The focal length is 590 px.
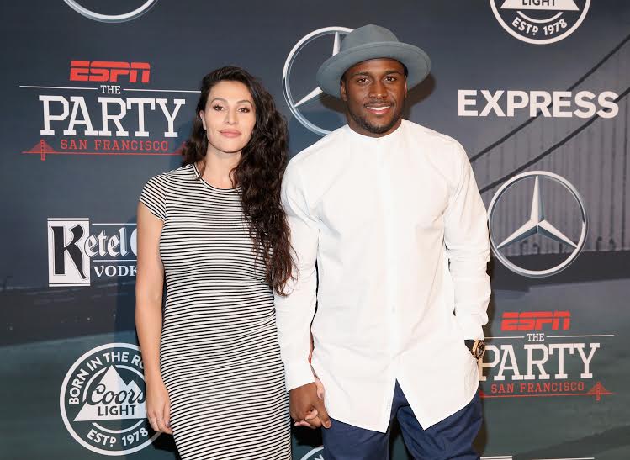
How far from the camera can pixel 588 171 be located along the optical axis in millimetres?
2768

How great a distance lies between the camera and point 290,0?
2.61 meters

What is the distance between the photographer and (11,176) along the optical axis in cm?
253

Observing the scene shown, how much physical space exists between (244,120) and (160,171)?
762 mm

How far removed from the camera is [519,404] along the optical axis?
279 centimetres

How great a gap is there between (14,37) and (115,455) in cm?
187

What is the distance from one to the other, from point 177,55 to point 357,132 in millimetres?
1057

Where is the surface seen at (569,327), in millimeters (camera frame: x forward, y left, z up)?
(2785, -1206, -462)

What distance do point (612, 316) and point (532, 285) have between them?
426mm

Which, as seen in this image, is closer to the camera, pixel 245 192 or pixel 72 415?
pixel 245 192

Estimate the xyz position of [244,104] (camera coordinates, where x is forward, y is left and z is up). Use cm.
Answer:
(201, 24, 43)

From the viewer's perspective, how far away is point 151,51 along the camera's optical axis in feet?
8.40

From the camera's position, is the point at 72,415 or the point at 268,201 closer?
the point at 268,201

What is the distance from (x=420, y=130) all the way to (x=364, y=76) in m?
0.28

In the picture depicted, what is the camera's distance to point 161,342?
1952mm

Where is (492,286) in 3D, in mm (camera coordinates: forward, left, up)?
(2764, -833, -265)

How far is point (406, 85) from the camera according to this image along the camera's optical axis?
2066 millimetres

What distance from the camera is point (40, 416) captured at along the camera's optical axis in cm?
259

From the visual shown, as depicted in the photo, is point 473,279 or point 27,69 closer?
point 473,279

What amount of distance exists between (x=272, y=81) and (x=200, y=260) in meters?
1.06

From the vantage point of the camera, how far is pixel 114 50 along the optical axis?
254cm
